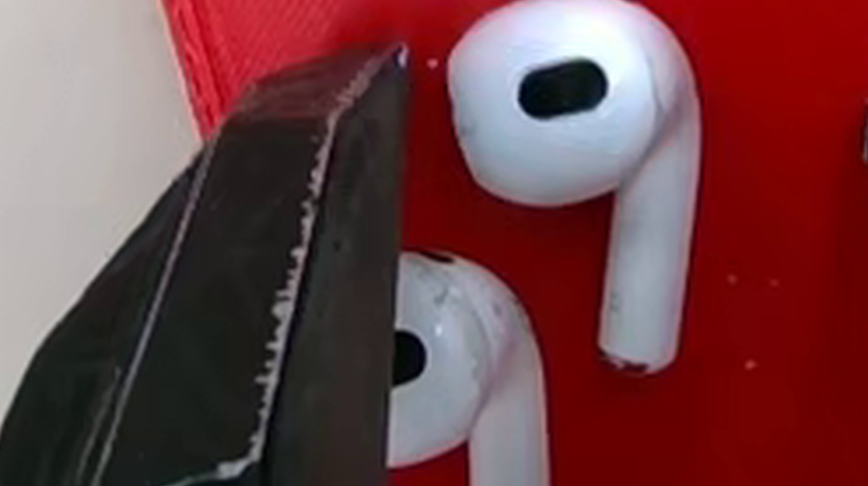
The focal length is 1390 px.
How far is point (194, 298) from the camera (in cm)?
6.8
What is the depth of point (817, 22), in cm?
11.4
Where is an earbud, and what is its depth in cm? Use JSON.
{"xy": [568, 85], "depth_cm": 10.3}
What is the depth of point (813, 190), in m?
0.115
